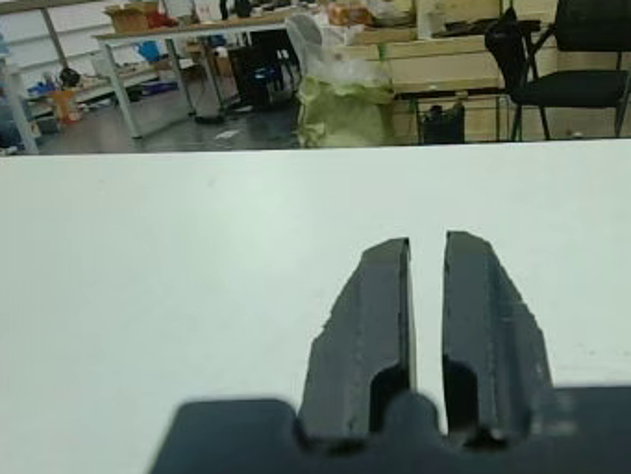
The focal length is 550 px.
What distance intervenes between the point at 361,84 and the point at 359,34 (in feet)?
1.439

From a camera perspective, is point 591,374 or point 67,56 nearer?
point 591,374

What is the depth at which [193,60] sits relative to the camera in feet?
15.044

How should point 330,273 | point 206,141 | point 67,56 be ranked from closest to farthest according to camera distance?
point 330,273
point 206,141
point 67,56

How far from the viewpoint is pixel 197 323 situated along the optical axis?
0.377 meters

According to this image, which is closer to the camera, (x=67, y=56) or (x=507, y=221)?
(x=507, y=221)

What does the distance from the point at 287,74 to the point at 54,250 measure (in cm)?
390.0

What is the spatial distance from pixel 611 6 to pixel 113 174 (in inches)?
84.58

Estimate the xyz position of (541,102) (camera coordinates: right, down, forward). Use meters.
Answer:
(0.908, -0.551, 2.135)

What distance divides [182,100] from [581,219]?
4840 millimetres

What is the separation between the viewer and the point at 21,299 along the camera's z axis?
18.40 inches

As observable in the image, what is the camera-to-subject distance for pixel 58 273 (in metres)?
0.498

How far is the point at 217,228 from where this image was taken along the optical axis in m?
0.526

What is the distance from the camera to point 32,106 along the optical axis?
4.482 metres

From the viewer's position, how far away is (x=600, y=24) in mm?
2123

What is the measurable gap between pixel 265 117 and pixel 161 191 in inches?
139.60

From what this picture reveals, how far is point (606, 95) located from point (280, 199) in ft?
6.105

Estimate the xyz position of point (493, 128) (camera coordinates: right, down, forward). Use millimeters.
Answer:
(890, -553, 2699)

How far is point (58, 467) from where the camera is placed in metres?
0.281

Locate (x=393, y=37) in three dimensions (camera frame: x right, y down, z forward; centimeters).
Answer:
(40.1, -102.3, 286.6)

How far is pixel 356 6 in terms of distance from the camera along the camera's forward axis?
10.109 ft

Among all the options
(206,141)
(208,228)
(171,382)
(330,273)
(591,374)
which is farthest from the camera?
(206,141)

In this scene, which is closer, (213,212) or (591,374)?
(591,374)
